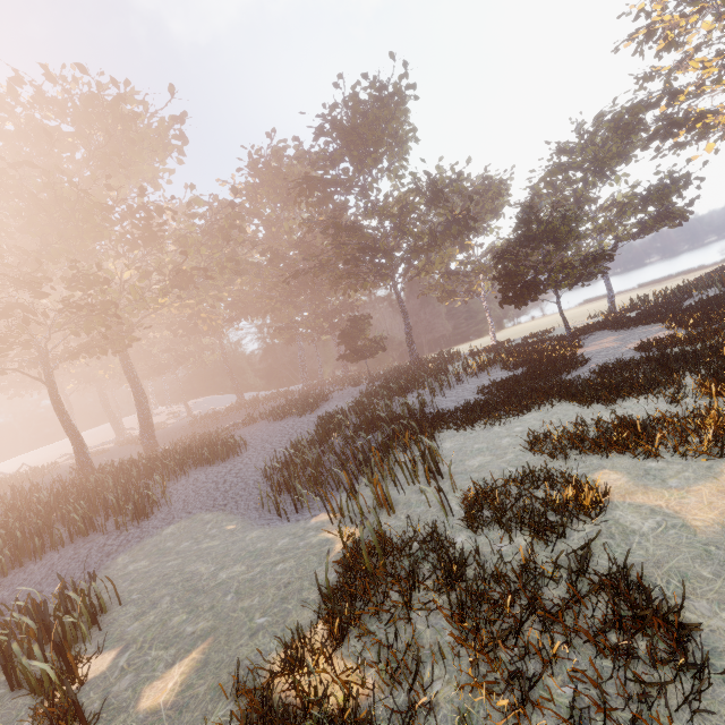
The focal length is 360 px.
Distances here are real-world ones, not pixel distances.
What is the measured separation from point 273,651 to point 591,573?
16.2 ft

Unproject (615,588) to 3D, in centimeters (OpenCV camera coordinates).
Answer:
(328, 293, 470)

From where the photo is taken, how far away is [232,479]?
18.8 meters

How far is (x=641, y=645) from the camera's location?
4.00 meters

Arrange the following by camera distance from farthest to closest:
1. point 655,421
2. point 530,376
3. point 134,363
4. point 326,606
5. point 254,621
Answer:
point 134,363, point 530,376, point 655,421, point 254,621, point 326,606

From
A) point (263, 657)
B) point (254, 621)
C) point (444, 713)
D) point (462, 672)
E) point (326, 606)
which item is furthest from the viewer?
point (254, 621)

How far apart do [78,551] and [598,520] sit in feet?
56.3

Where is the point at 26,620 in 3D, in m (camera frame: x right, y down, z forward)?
(-7.34, 5.63, 7.92)

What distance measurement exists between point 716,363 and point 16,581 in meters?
23.8

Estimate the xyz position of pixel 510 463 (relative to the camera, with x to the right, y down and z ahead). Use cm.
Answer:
(385, 264, 943)

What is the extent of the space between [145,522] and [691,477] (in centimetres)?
1803

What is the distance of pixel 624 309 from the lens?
30344 millimetres

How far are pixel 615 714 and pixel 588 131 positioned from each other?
44.0 meters

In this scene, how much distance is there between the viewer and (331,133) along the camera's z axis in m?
31.8

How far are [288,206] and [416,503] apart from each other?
48.7 metres

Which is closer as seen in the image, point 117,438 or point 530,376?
point 530,376

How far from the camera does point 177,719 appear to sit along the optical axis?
5.04 meters

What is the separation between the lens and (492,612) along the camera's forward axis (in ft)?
16.7

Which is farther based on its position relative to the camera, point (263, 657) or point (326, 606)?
point (326, 606)

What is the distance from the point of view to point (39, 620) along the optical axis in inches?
322

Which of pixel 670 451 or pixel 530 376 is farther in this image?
pixel 530 376

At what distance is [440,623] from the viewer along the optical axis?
521 centimetres

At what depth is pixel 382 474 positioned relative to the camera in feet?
37.5
